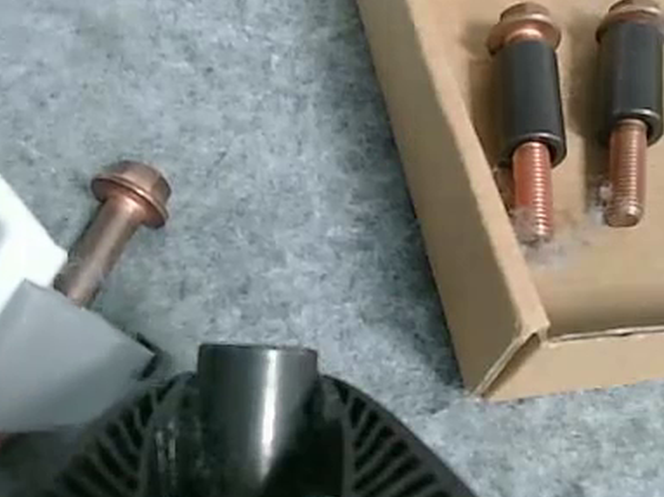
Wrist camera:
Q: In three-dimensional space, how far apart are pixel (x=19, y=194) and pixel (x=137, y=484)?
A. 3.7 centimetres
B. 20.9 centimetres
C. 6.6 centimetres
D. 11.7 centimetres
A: D
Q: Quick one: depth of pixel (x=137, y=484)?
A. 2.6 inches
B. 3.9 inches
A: B
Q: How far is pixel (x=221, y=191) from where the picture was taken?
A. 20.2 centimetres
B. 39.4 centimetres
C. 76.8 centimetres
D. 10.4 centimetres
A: A
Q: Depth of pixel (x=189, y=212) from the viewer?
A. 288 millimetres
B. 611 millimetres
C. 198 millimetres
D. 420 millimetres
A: C
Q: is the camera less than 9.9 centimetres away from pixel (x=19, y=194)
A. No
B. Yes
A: A
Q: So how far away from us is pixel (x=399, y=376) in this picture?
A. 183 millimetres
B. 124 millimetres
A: A
